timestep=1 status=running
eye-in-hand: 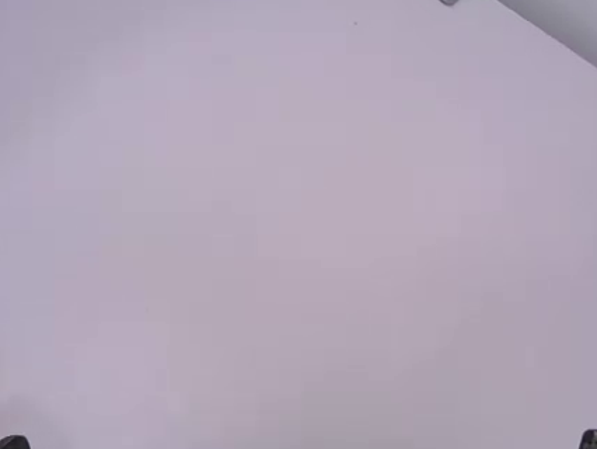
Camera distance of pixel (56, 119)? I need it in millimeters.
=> approx. 303 mm
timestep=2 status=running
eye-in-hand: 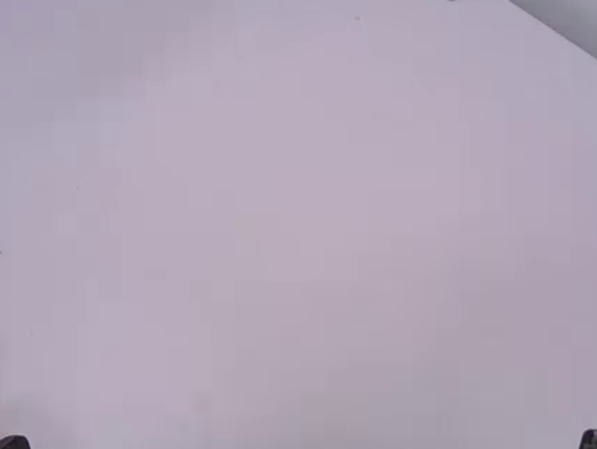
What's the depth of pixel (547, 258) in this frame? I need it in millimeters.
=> approx. 297 mm
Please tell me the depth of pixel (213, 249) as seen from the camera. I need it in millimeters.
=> approx. 279 mm
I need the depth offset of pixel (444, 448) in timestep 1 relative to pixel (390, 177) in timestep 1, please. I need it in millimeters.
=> approx. -61 mm
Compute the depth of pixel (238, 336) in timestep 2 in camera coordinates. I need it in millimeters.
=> approx. 261 mm
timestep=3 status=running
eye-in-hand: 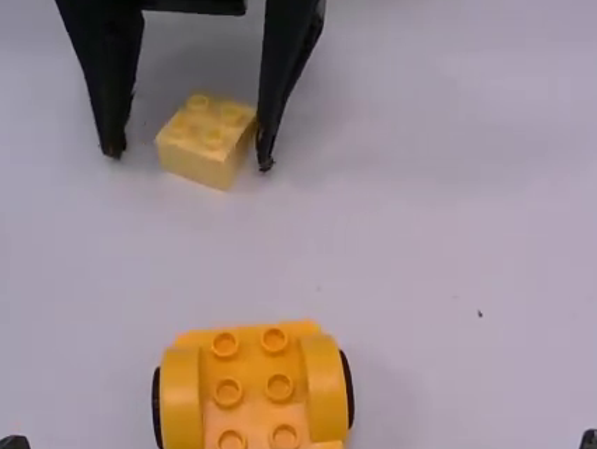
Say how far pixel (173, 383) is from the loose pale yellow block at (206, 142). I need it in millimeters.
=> approx. 112 mm
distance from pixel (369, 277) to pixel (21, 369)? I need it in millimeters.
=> approx. 133 mm
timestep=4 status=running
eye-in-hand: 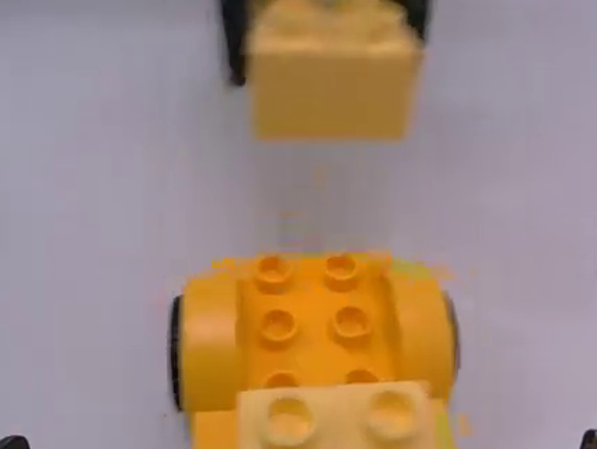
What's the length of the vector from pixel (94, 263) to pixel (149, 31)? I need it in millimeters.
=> approx. 149 mm
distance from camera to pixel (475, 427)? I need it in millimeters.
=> approx. 128 mm
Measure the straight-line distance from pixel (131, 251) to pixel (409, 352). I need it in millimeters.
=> approx. 93 mm
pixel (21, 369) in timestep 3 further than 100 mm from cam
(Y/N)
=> Y
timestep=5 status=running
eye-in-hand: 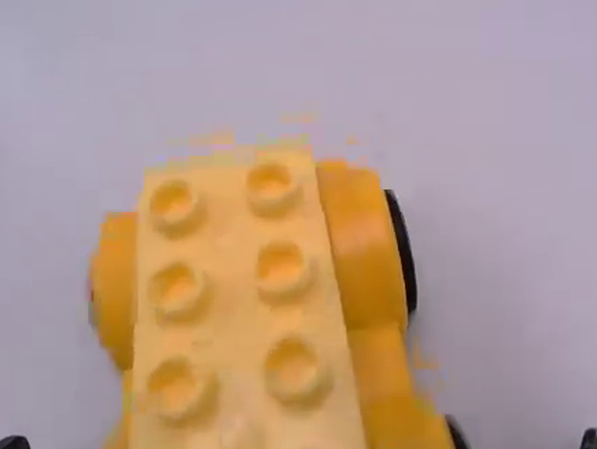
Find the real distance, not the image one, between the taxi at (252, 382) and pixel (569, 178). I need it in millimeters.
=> approx. 99 mm
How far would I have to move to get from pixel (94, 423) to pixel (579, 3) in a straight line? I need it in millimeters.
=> approx. 178 mm
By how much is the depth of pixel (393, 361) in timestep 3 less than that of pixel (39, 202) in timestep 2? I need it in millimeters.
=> 81 mm
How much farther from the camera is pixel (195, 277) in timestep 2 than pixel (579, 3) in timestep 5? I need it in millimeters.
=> 102 mm
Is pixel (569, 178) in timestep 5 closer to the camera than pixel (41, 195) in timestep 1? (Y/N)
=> Y
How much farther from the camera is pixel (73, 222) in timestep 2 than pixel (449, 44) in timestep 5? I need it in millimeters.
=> 110 mm
